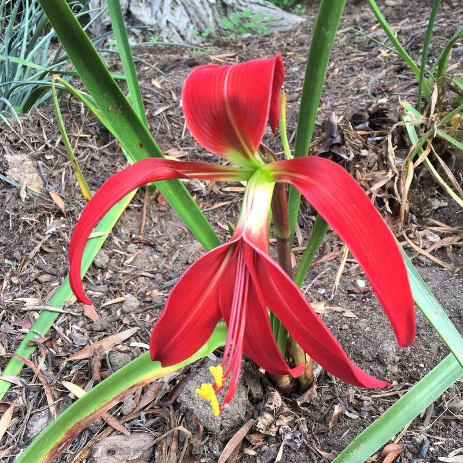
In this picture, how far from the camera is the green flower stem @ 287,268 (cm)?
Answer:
Maybe 30.7cm.
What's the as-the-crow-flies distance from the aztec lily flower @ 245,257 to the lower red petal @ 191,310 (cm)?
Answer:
About 3.6cm.
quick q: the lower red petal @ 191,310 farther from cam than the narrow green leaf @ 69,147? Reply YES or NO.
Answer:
NO
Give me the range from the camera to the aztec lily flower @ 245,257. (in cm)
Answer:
Looks like 25.8cm.
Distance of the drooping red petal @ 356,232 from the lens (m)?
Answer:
Estimated at 0.220m.
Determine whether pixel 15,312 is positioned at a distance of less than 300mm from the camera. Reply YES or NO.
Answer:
NO
